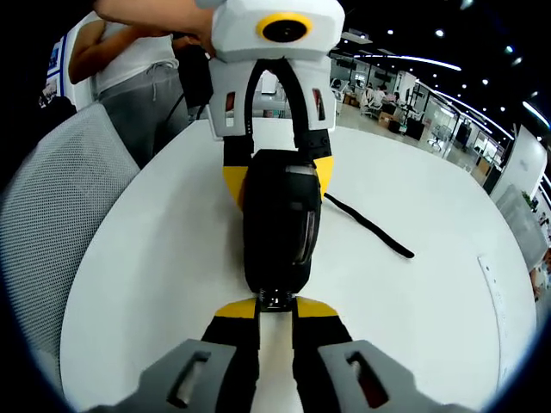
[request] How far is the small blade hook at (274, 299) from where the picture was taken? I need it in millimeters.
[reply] Around 106 mm
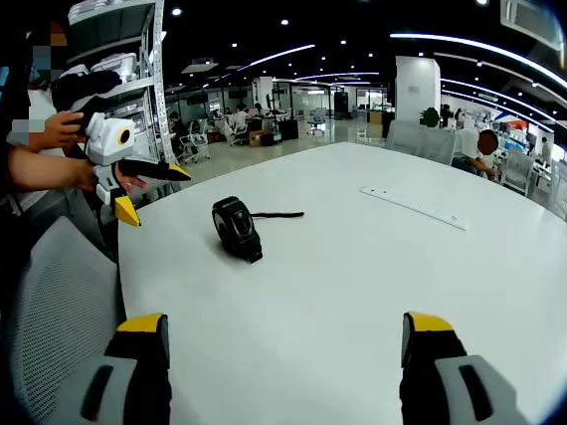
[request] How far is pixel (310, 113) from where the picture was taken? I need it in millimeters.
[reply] Around 5691 mm
